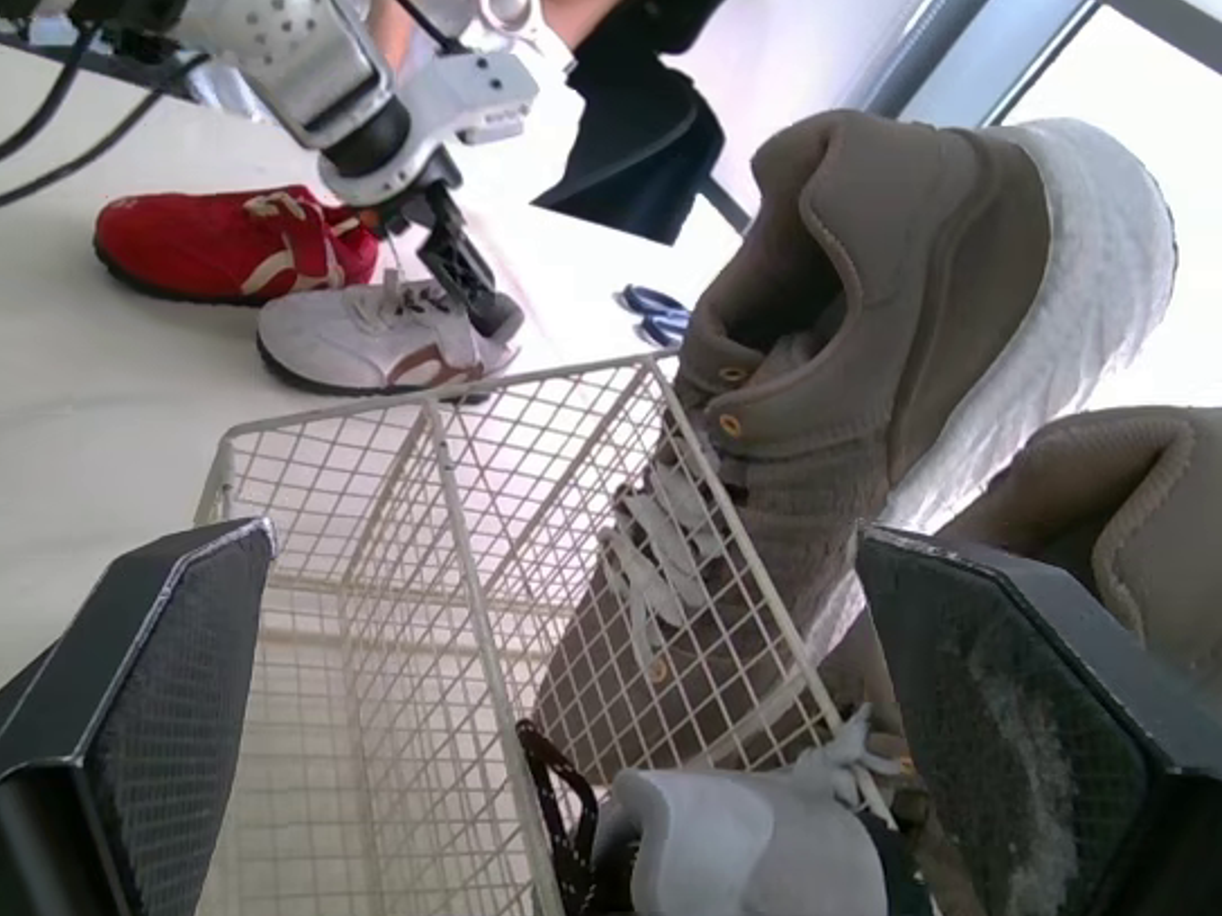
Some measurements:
Looking from the camera, on which side of the red shoe near (x=230, y=246) would you fail to find the white sole, right or left?
left

Using only one horizontal arrow key, which one, left or right, walks a crosshair from the large shoe near (x=932, y=291) onto the red shoe near (x=230, y=246)?
left

Suppose someone insists the white sole is not farther from the camera than the red shoe near (x=230, y=246). Are they wrong or right?
right

If the white sole had to be moved to sit on the centre marker, should it go right or left?
left

Suppose the white sole and the red shoe near (x=230, y=246) traded spots. Would the white sole then be farther from the camera than the red shoe near (x=230, y=246)?
yes

